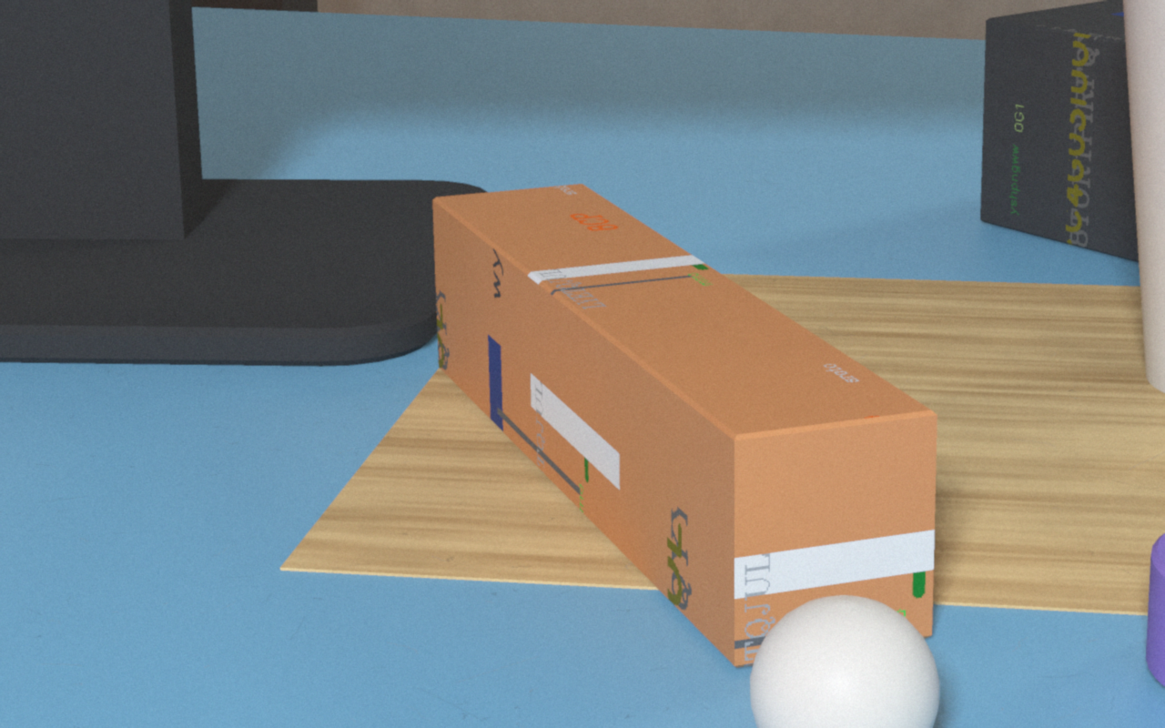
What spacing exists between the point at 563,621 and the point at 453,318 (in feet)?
0.49

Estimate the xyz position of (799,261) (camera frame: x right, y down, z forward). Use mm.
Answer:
(62, -29, 735)

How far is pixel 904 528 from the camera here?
46.3cm

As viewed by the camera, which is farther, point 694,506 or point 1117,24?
point 1117,24

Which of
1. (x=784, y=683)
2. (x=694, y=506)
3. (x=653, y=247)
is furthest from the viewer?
(x=653, y=247)

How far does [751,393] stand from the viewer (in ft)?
1.54

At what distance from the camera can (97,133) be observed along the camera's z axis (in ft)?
2.38

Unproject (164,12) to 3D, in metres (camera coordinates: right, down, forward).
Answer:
(-0.116, -0.098, 0.713)

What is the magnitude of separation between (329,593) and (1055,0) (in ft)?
11.91

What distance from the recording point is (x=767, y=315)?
519 mm

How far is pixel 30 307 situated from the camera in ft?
2.18

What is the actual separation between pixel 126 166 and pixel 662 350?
277 mm

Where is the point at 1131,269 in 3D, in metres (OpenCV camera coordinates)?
(0.154, -0.026, 0.720)

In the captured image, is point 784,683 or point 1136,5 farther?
point 1136,5

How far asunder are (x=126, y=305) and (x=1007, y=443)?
23.4 cm

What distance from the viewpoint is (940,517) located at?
1.746 feet

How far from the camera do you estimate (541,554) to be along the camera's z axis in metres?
0.52

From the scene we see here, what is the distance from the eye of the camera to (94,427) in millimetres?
601

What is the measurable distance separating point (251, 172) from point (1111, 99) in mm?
295

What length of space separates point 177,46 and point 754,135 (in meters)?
0.25

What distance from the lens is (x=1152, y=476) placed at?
55.4 cm

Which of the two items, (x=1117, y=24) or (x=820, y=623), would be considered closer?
(x=820, y=623)

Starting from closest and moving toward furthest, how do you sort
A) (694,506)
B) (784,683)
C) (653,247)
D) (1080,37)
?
(784,683), (694,506), (653,247), (1080,37)
